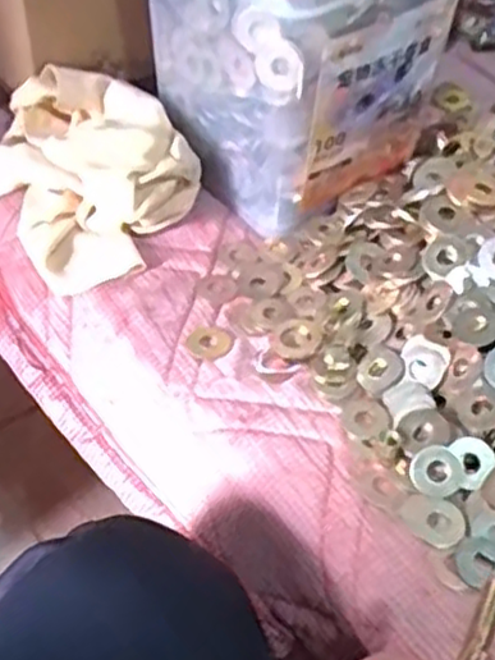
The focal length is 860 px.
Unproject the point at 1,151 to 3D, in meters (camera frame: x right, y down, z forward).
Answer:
(-0.161, -0.117, 0.554)

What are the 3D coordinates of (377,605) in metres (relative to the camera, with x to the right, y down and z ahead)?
(0.058, 0.123, 0.383)

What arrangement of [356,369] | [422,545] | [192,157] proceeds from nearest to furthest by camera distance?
[422,545] → [356,369] → [192,157]

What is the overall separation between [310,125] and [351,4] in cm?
6.7

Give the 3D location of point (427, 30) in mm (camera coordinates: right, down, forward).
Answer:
(103, -172, 504)

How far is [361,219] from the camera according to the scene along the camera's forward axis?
1.706 feet

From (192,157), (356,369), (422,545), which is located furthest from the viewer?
(192,157)

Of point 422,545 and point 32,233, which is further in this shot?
point 32,233

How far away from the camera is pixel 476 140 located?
0.568 m

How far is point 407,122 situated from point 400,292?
5.19 inches

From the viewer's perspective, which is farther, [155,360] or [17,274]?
[17,274]

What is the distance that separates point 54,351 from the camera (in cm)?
51.7

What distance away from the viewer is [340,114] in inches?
19.62

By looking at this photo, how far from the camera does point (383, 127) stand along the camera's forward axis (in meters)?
0.537

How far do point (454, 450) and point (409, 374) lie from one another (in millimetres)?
51

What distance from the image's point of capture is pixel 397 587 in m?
0.389

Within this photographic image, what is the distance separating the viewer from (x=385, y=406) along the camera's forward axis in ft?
1.492

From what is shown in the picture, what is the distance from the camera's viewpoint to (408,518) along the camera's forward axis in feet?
1.353

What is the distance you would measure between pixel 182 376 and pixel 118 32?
0.844 feet

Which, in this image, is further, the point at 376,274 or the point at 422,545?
the point at 376,274

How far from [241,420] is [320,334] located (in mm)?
69

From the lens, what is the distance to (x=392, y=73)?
0.509 meters

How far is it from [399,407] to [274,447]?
0.069m
